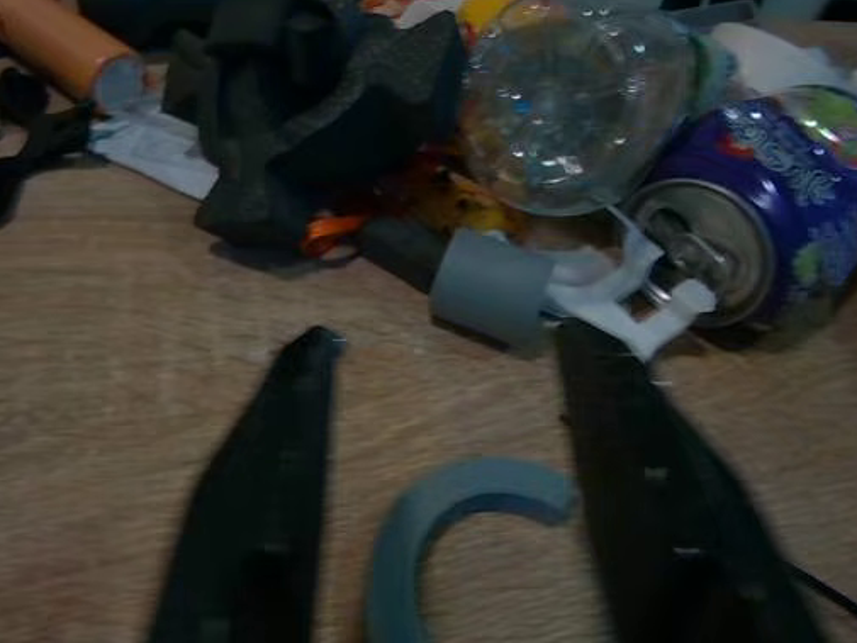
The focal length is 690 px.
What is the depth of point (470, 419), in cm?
18.3
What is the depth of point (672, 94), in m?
0.196
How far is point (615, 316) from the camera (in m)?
0.213
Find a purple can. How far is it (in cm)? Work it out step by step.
Position in the image: (764, 202)
Edges: (725, 105), (829, 294)
Size in pixels = √((829 − 725)² + (294 − 105)²) = 216 px
Physical size ≈ 6.7 cm
Depth = focal length × physical size / size in pixels = 690 × 6.7 / 216 = 21.4 cm
